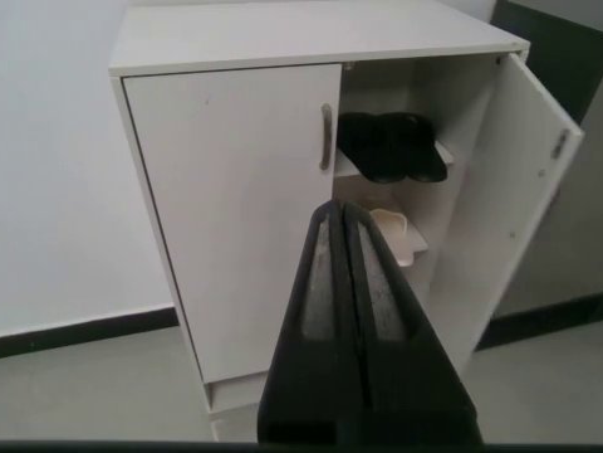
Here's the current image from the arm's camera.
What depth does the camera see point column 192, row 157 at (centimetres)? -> 55.2cm
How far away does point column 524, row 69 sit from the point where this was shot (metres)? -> 0.578m
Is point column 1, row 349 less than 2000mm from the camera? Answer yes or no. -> yes
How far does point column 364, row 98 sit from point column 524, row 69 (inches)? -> 15.2in
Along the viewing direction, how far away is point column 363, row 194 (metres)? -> 1.039m
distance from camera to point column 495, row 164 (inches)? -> 26.5in
